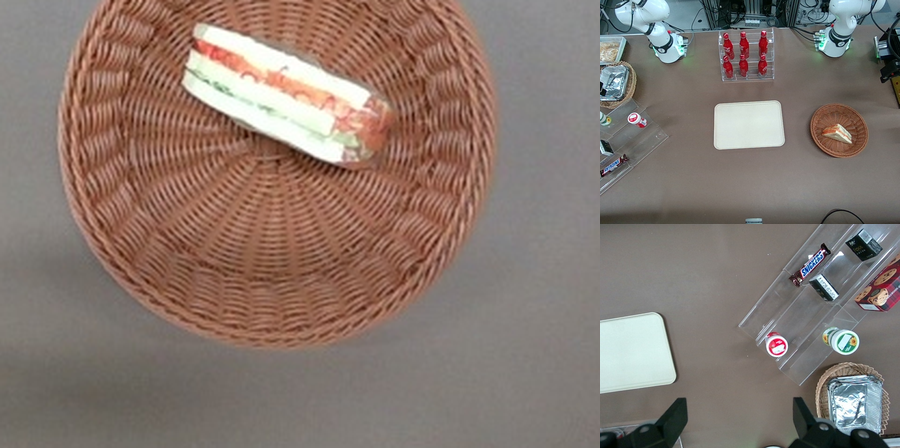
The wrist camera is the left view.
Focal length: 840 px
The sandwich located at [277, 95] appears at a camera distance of fifty-one centimetres.
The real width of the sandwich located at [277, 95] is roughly five centimetres.
